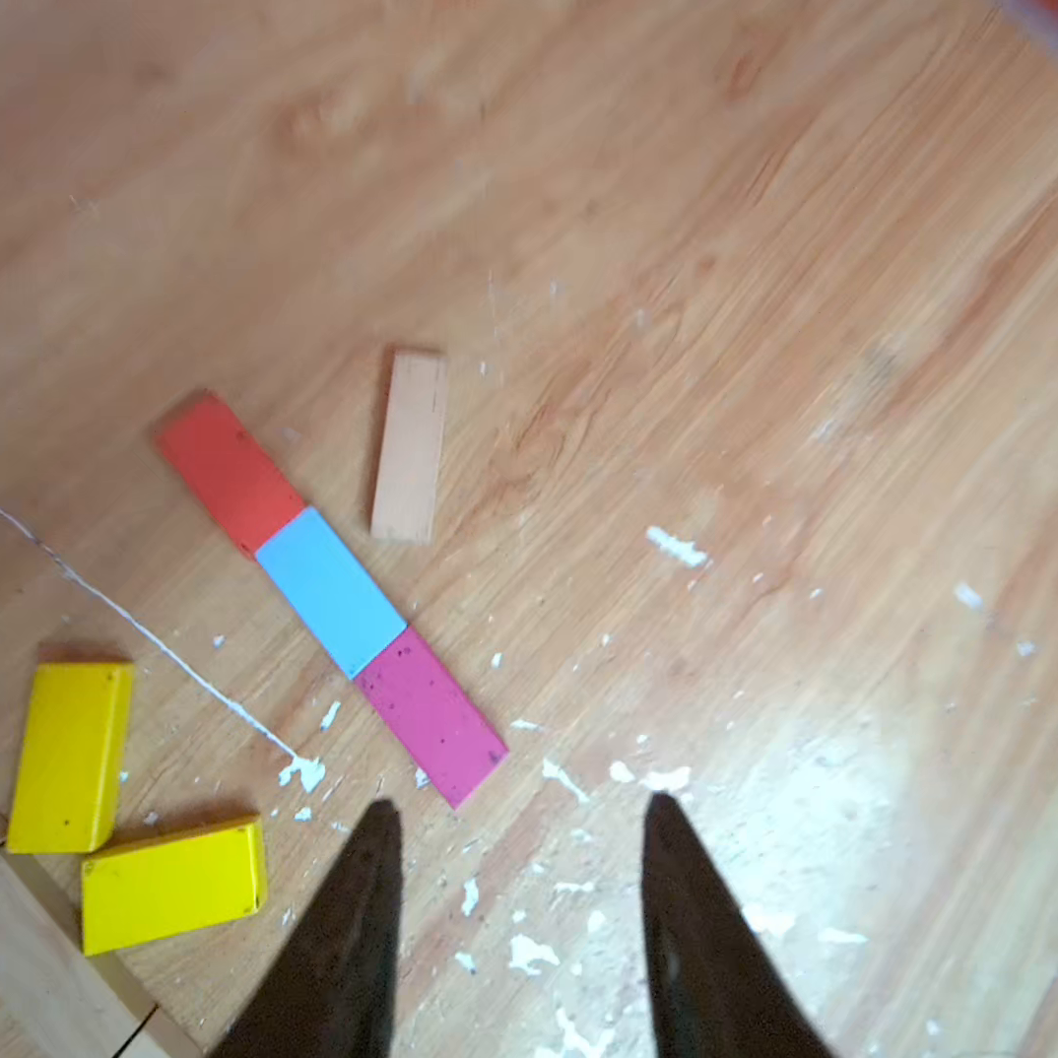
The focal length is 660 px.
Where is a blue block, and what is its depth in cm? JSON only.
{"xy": [309, 562], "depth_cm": 26.1}
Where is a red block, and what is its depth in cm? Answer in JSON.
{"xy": [205, 439], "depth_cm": 27.0}
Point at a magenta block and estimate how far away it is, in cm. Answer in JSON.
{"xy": [408, 686], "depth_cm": 25.4}
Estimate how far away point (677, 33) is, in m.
0.364
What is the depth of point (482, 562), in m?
0.283
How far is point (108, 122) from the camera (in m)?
0.310
